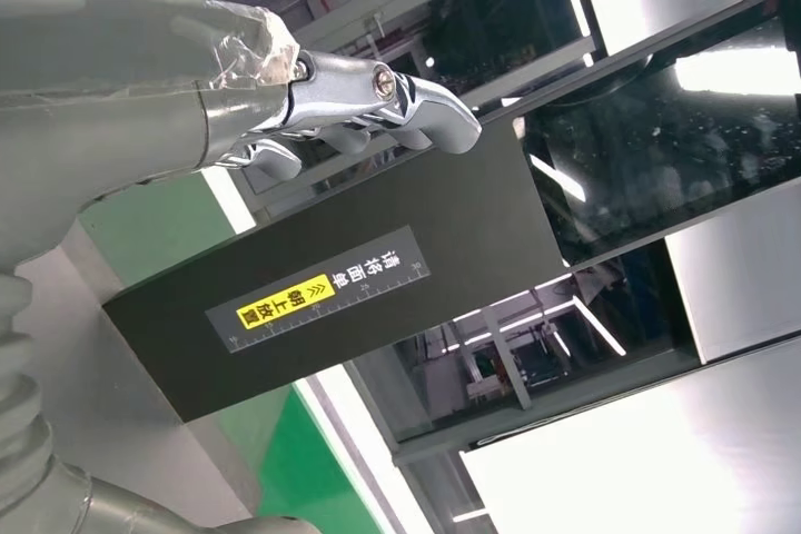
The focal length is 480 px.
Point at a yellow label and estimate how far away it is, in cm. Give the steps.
Position in the image: (310, 292)
Endpoints: (241, 321), (330, 284)
Apparent size = √((330 − 241)² + (321 − 284)²) = 96 px
Physical size ≈ 9.1 cm
Distance from the camera = focal length × physical size ÷ apparent size = 480 × 9.1 ÷ 96 = 45.5 cm
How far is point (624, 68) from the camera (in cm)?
34.4
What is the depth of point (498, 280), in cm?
40.6
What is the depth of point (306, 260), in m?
0.416
